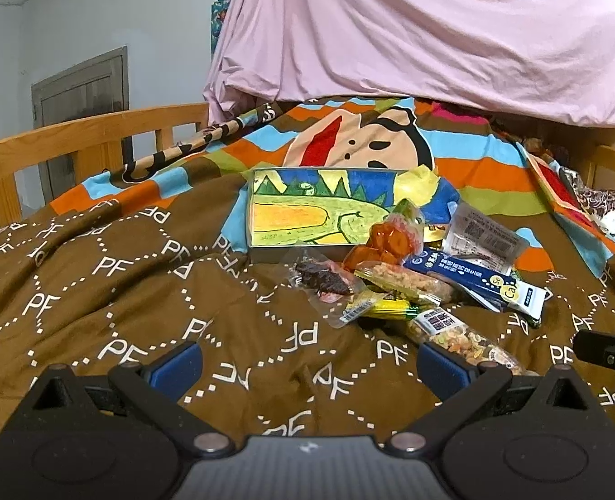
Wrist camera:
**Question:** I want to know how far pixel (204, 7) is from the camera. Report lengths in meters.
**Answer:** ~1.064 m

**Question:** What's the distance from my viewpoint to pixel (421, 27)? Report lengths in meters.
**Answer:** ~0.731 m

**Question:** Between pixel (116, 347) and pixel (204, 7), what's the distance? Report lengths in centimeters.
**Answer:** ~139.1 cm

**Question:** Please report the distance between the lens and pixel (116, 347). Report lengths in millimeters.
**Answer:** ~220 mm

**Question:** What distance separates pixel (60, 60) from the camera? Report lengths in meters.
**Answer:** ~1.287 m

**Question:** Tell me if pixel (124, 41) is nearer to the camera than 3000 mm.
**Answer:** Yep

